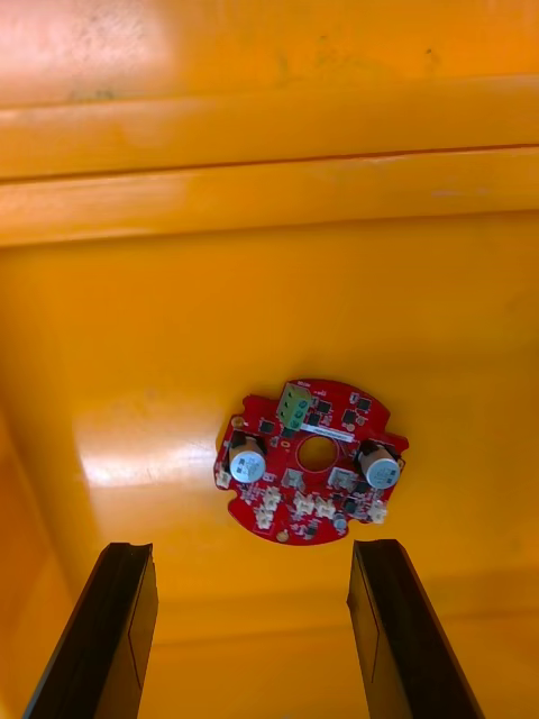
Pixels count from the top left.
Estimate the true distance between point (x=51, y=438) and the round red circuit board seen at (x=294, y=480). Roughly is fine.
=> 12 centimeters.
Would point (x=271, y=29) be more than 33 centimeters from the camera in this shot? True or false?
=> False.
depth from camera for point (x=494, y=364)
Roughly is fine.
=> 21 centimeters.
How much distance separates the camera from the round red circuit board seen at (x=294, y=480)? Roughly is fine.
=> 22 centimeters.
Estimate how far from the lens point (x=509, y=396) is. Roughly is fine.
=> 21 centimeters.
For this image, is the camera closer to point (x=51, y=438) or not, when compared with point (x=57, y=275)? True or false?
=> False.
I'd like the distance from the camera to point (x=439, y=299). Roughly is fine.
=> 19 centimeters.
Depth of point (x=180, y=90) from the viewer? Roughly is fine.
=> 15 centimeters.
